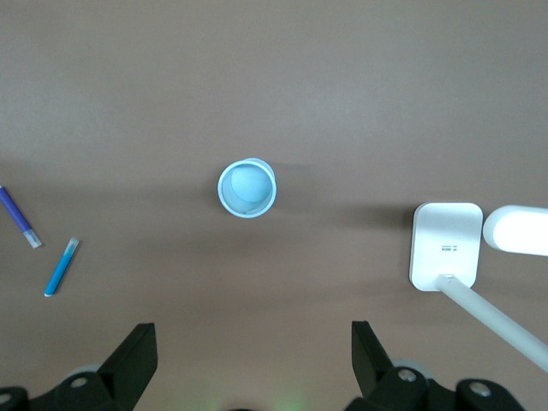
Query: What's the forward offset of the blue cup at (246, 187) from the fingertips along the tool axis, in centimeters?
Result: 43.7 cm.
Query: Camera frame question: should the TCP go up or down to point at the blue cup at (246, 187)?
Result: Up.
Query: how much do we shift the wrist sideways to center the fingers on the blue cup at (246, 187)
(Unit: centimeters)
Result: Left by 3.8 cm.
